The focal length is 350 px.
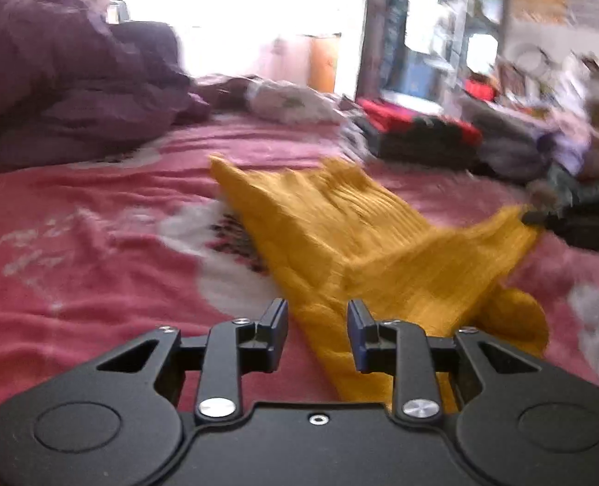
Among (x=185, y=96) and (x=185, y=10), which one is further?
(x=185, y=10)

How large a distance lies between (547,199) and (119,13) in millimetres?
3077

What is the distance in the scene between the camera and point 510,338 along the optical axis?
23.9 cm

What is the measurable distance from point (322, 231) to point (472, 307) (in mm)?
165

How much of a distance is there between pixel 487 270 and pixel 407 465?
0.793 feet

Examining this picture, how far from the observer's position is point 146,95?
60.7 cm

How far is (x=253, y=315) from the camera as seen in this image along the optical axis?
256 mm

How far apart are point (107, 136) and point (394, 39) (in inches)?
85.64

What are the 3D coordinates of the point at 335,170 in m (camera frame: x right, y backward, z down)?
(0.046, -0.437, -0.094)

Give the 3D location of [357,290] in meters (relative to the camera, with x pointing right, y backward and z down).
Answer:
(0.042, -0.246, 0.034)

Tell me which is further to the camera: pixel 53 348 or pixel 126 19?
pixel 126 19

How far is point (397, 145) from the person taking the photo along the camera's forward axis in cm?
54.6

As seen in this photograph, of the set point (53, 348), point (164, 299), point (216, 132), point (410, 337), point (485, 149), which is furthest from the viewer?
point (216, 132)

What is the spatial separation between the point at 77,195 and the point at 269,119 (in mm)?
587

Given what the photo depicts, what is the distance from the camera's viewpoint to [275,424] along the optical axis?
0.06m

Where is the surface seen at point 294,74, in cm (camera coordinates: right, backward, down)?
(-7.8, -347.7, -185.5)

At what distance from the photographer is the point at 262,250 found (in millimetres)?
306

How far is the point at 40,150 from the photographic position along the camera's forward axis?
47.1cm

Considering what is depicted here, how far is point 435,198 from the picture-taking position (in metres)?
0.48

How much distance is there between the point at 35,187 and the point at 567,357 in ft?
2.25

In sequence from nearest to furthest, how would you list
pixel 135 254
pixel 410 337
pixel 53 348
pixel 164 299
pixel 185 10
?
pixel 410 337
pixel 53 348
pixel 164 299
pixel 135 254
pixel 185 10

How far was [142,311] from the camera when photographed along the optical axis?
24.1 cm
